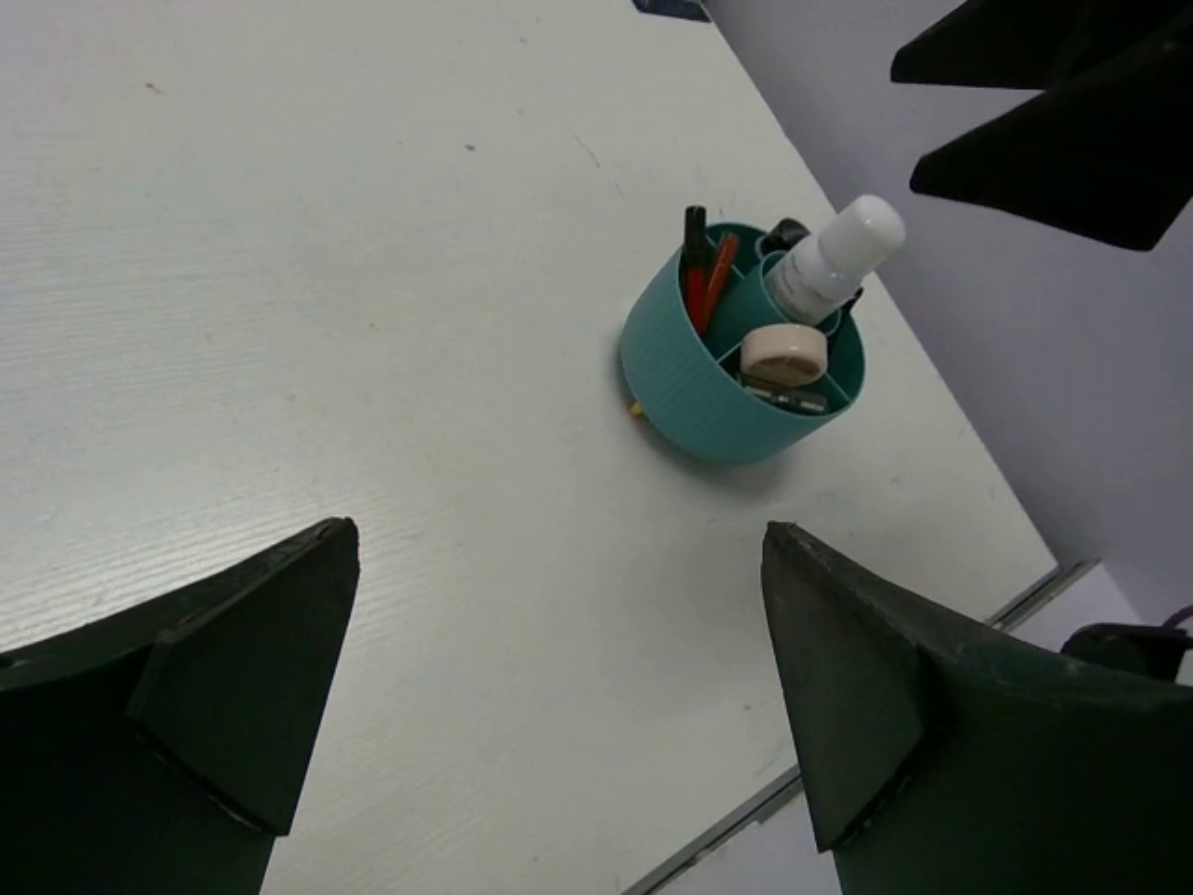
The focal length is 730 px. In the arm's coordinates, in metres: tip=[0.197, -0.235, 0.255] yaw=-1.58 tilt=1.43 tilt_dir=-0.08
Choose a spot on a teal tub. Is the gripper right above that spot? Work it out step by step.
Teal tub: at (699, 383)
Where the gripper would land: (329, 726)
Error right in the image: about 0.161 m
Error up in the image: about 0.192 m
Image right, in the arm's axes = (cos(yaw), sin(yaw)) = (cos(-1.58), sin(-1.58)) = (-0.009, -1.000)
Image up, in the arm's axes = (-sin(yaw), cos(yaw)) = (1.000, -0.009)
Move = error right * image right + error up * image up = 0.161 * (-0.009, -1.000) + 0.192 * (1.000, -0.009) = (0.191, -0.163) m
Target = tip + move = (0.197, -0.235) + (0.191, -0.163) = (0.388, -0.398) m
Length of the move = sqrt(0.191^2 + (-0.163)^2) = 0.251 m
Lined up (within 0.02 m)? 0.251 >= 0.02, so no
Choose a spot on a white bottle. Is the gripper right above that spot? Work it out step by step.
White bottle: at (832, 258)
Where the gripper would land: (329, 726)
Error right in the image: about 0.194 m
Error up in the image: about 0.234 m
Image right, in the arm's axes = (cos(yaw), sin(yaw)) = (cos(-1.58), sin(-1.58)) = (-0.009, -1.000)
Image up, in the arm's axes = (-sin(yaw), cos(yaw)) = (1.000, -0.009)
Move = error right * image right + error up * image up = 0.194 * (-0.009, -1.000) + 0.234 * (1.000, -0.009) = (0.232, -0.196) m
Target = tip + move = (0.197, -0.235) + (0.232, -0.196) = (0.429, -0.431) m
Length of the move = sqrt(0.232^2 + (-0.196)^2) = 0.304 m
Lined up (within 0.02 m)? 0.304 >= 0.02, so no
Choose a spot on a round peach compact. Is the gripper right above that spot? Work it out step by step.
Round peach compact: at (783, 349)
Where the gripper would land: (329, 726)
Error right in the image: about 0.184 m
Error up in the image: about 0.194 m
Image right, in the arm's axes = (cos(yaw), sin(yaw)) = (cos(-1.58), sin(-1.58)) = (-0.009, -1.000)
Image up, in the arm's axes = (-sin(yaw), cos(yaw)) = (1.000, -0.009)
Move = error right * image right + error up * image up = 0.184 * (-0.009, -1.000) + 0.194 * (1.000, -0.009) = (0.192, -0.186) m
Target = tip + move = (0.197, -0.235) + (0.192, -0.186) = (0.389, -0.421) m
Length of the move = sqrt(0.192^2 + (-0.186)^2) = 0.267 m
Lined up (within 0.02 m)? 0.267 >= 0.02, so no
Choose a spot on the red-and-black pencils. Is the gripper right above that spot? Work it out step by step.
Red-and-black pencils: at (699, 299)
Where the gripper would land: (329, 726)
Error right in the image: about 0.157 m
Error up in the image: about 0.245 m
Image right, in the arm's axes = (cos(yaw), sin(yaw)) = (cos(-1.58), sin(-1.58)) = (-0.009, -1.000)
Image up, in the arm's axes = (-sin(yaw), cos(yaw)) = (1.000, -0.009)
Move = error right * image right + error up * image up = 0.157 * (-0.009, -1.000) + 0.245 * (1.000, -0.009) = (0.244, -0.159) m
Target = tip + move = (0.197, -0.235) + (0.244, -0.159) = (0.441, -0.394) m
Length of the move = sqrt(0.244^2 + (-0.159)^2) = 0.291 m
Lined up (within 0.02 m)? 0.291 >= 0.02, so no
